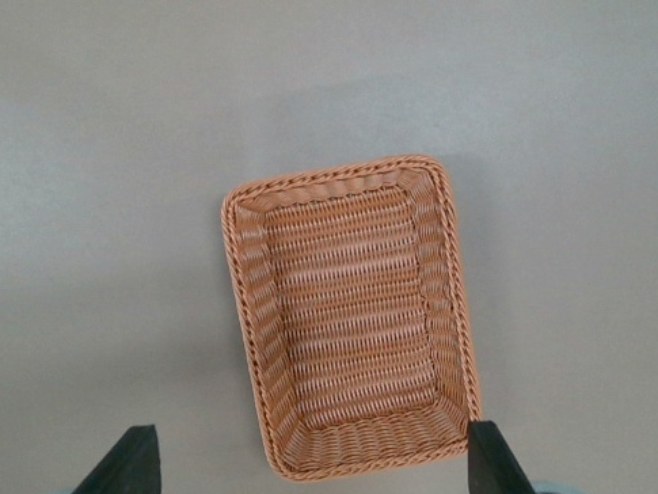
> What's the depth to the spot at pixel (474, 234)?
The distance between the lens and the spot at pixel (474, 234) is 611 mm.
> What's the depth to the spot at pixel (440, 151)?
The distance between the lens and the spot at pixel (440, 151) is 601 mm.
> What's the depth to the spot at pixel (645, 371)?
The distance between the lens and the spot at pixel (645, 371) is 624 mm.
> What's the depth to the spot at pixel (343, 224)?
The distance between the lens and the spot at pixel (343, 224) is 614 mm.
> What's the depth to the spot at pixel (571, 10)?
The distance between the lens and the spot at pixel (571, 10) is 576 mm.
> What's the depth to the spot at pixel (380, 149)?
The distance between the lens and the spot at pixel (380, 149) is 603 mm.
